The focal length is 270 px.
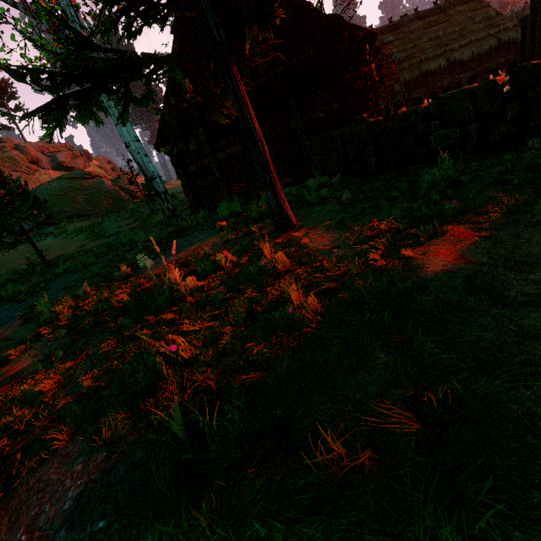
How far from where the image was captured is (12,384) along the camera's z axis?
11.7 feet

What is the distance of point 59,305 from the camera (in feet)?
16.3

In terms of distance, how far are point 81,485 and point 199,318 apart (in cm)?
162

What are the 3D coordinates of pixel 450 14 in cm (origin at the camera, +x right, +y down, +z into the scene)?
(1453, -2059, 2178)

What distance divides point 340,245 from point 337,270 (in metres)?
0.73

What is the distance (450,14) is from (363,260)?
3101cm

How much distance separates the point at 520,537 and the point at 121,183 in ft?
139

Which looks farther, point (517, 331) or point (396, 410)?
point (517, 331)

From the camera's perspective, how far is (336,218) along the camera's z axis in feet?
15.1

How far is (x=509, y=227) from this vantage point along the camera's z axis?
2561 mm

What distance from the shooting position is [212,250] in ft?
18.1

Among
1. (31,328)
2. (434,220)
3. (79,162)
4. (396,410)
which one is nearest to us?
(396,410)

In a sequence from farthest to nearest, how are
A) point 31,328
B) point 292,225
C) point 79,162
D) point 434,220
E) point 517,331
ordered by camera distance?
point 79,162 → point 31,328 → point 292,225 → point 434,220 → point 517,331

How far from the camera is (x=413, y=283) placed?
2283mm

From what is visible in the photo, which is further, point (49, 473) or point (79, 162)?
point (79, 162)

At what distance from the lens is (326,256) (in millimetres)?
3334

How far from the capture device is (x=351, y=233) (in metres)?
3.81

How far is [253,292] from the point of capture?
3.01 m

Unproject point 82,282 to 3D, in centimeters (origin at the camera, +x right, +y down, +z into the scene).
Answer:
(-490, 32, 705)

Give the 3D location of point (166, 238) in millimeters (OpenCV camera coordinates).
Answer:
(-3218, -985, 8406)

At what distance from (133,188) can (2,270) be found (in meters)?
21.9

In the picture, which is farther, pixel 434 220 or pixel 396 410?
pixel 434 220

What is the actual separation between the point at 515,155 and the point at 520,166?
0.38m
